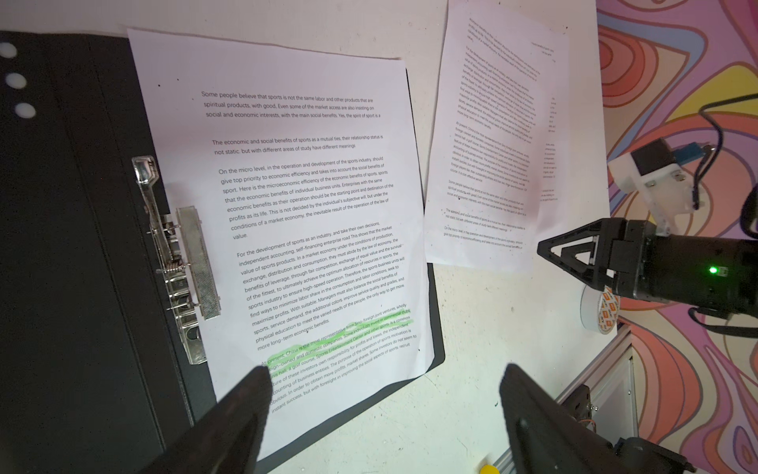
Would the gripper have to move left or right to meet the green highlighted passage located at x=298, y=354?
left
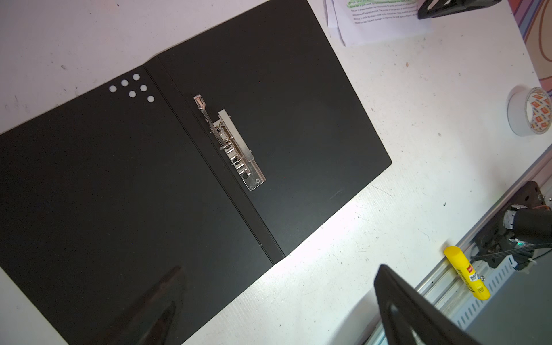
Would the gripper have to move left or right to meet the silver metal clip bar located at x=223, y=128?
left
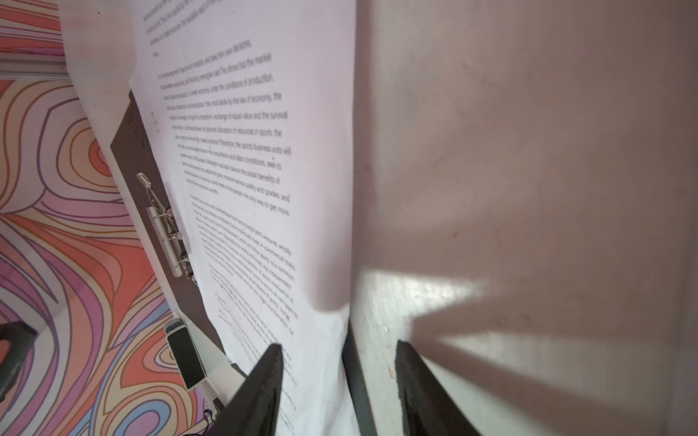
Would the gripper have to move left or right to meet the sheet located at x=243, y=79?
left
